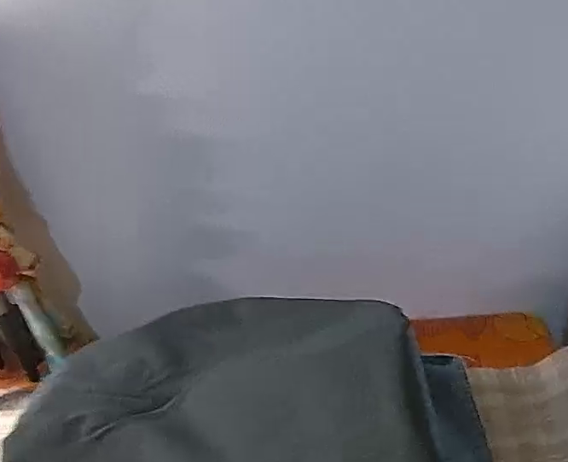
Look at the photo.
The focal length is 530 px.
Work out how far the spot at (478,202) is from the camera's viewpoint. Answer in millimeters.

Looks like 373 mm.

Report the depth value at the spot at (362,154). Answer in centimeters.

Maybe 36.6 cm.

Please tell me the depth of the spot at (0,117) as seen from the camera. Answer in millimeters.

I'd say 369 mm.

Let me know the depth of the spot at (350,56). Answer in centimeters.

33.4 cm.

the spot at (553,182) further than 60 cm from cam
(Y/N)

N

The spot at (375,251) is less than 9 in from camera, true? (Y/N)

N

